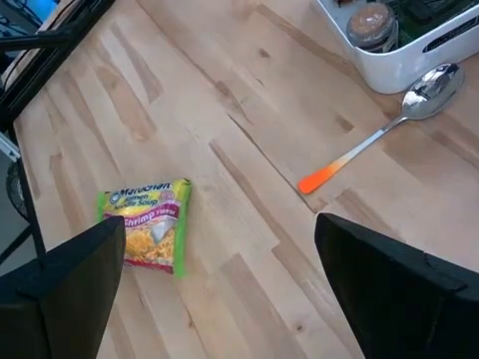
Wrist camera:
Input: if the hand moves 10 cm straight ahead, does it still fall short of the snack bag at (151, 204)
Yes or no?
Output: yes
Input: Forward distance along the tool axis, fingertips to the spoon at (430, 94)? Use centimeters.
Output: Around 19.3 cm to go.
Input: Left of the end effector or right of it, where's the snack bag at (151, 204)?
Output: Should be left.
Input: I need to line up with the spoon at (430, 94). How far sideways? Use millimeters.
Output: Approximately 192 mm to the right.
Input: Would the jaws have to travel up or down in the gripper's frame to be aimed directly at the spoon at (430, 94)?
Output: Shift up.
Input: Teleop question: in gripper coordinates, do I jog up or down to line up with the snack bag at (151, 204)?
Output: It's down in the gripper's frame.
